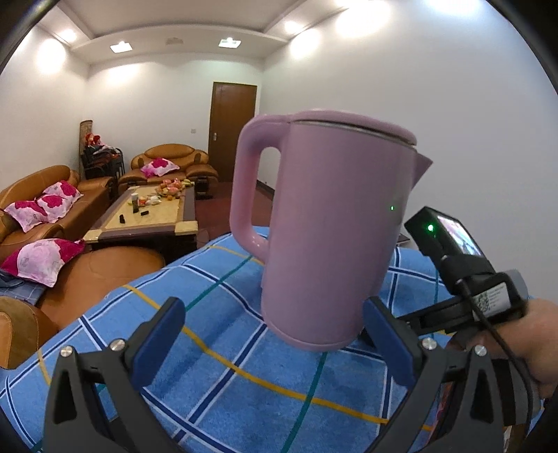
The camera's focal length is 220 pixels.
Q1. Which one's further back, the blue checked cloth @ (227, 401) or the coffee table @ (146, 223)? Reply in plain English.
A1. The coffee table is farther.

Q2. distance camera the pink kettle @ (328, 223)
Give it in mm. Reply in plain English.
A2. The depth is 157 mm.

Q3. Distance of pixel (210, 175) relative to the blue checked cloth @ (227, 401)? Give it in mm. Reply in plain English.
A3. 3164 mm or so.

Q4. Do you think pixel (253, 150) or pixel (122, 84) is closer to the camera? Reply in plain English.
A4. Pixel (253, 150), by the look of it.

